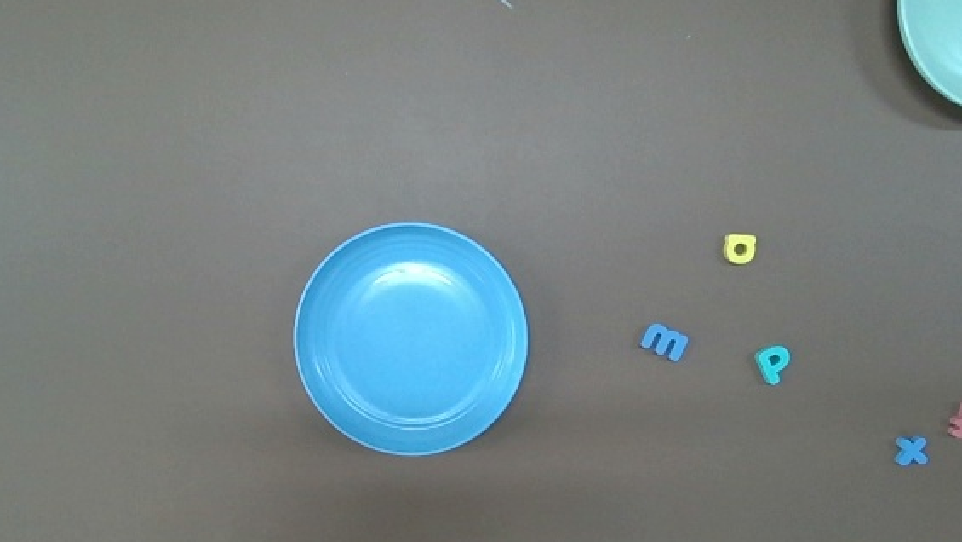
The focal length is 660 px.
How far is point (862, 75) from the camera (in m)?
0.542
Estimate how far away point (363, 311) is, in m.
0.572
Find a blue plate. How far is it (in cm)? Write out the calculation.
Pixel: (412, 324)
Endpoints: (295, 339), (526, 339)
Apparent size = 526 - 295 = 231 px
Actual size ≈ 19.5 cm
Depth = focal length * actual size / apparent size = 660 * 19.5 / 231 = 55.7 cm
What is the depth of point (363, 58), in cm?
55.5
